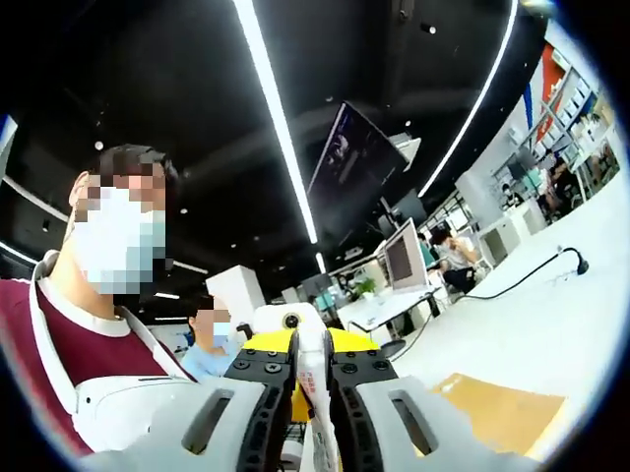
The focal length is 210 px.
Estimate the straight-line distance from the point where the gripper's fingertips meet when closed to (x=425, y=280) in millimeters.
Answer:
579

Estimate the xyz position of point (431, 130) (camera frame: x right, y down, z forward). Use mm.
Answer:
(2284, -2049, 3105)

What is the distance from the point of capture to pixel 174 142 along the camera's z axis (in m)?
1.840

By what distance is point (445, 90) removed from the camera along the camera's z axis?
2.244m

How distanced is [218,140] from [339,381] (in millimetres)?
2637

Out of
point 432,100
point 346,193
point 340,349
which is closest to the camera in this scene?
point 340,349

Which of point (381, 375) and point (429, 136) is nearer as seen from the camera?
point (381, 375)

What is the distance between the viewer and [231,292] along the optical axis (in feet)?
13.227

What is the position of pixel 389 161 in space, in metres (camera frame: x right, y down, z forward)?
(0.256, -0.251, 0.625)

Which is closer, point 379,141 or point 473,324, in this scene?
point 473,324

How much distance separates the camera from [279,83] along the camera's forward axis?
5.987 feet

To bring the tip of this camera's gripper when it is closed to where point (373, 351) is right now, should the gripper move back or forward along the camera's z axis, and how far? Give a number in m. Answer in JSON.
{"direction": "back", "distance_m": 0.048}

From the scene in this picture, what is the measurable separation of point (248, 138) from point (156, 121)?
1.180 m

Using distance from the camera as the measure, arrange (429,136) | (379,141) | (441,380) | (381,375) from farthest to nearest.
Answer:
(429,136)
(379,141)
(441,380)
(381,375)

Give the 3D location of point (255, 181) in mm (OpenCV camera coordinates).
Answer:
(-840, -827, 2921)

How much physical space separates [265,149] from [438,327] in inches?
104.15

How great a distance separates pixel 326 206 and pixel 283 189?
7.868ft

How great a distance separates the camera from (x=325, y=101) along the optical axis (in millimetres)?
2237

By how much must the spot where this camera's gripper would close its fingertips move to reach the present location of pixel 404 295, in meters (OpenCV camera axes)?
(0.337, 0.166, 0.583)

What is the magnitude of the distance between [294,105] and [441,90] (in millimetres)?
2444

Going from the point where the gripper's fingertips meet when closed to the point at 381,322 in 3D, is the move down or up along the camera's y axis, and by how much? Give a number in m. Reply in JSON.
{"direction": "down", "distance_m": 0.189}

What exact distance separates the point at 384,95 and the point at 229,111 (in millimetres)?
2066

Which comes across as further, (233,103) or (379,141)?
(233,103)

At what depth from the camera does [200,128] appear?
186.4 centimetres

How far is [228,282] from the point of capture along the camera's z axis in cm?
411.2

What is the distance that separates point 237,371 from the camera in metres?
0.063

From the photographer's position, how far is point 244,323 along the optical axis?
376.5 cm
